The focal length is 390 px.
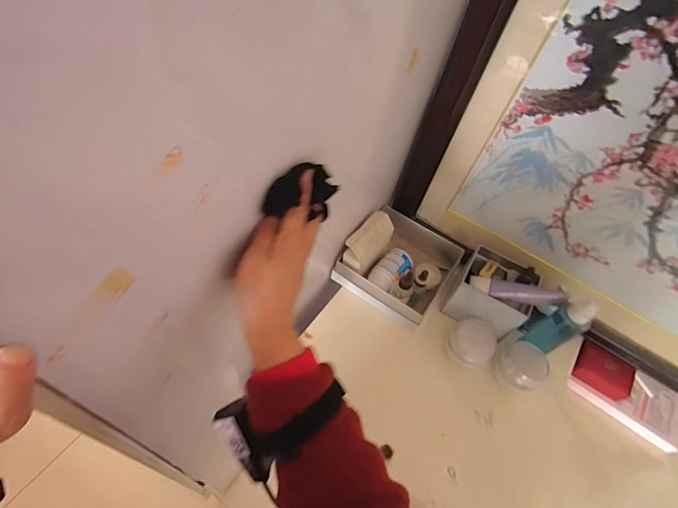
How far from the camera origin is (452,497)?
0.52 metres

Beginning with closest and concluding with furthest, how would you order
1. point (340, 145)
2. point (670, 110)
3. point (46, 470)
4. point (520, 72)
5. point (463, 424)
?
1. point (670, 110)
2. point (520, 72)
3. point (463, 424)
4. point (340, 145)
5. point (46, 470)

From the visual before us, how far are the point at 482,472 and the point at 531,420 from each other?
11.2 centimetres

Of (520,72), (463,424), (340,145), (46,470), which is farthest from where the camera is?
(46,470)

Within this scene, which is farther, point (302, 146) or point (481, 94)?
point (302, 146)

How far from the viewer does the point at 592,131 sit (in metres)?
0.50

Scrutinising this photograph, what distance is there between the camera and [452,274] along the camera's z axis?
69.8 cm

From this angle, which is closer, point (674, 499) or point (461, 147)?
point (461, 147)

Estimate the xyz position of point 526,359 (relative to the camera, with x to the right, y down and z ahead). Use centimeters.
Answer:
(27.7, 15.7, 60.1)

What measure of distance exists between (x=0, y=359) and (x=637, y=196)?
0.64 metres

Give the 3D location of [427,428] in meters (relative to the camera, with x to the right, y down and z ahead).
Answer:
(0.125, 0.250, 0.570)

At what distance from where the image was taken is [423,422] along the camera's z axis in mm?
574

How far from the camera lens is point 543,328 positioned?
0.61 metres

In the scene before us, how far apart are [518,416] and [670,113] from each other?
1.403 feet

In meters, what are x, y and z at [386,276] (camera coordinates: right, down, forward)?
(0.077, 0.037, 0.658)

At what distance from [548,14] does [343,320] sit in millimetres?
475

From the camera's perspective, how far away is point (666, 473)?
0.67 meters

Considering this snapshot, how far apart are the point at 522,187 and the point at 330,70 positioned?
1.084 feet

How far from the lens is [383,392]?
0.59 m

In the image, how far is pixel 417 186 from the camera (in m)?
0.69

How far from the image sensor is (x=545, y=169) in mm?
558

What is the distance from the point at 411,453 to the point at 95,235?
0.62 m

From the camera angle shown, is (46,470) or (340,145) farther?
(46,470)
